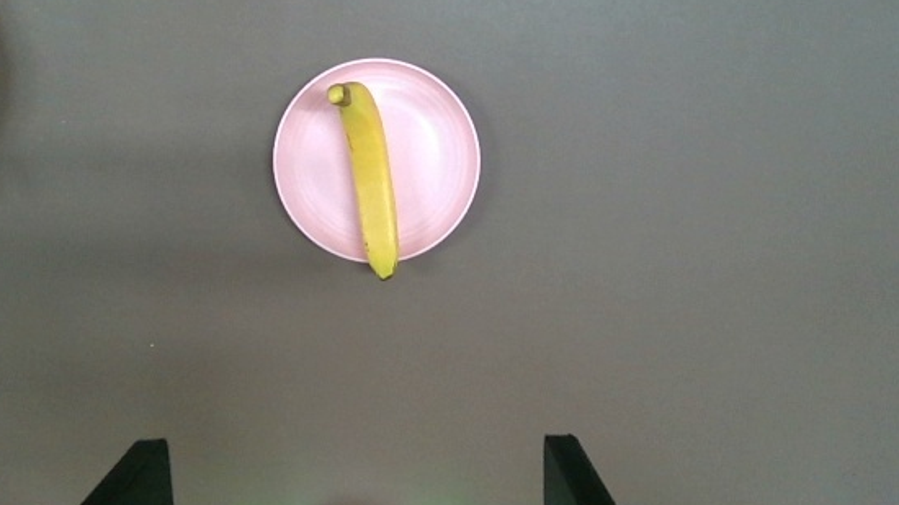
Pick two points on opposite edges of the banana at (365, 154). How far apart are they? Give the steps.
Physical size ≈ 18.0 cm
Opposite edges: (348, 83), (393, 269)
Size in the image = √((393 − 348)² + (269 − 83)²) = 191 px
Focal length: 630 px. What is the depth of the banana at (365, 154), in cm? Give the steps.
Depth = focal length × physical size / size in the image = 630 × 18.0 / 191 = 59.4 cm
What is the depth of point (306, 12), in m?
0.585
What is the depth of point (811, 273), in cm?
65.4
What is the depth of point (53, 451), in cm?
70.3
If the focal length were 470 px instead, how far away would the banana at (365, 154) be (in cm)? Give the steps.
Depth = focal length × physical size / size in the image = 470 × 18.0 / 191 = 44.3 cm
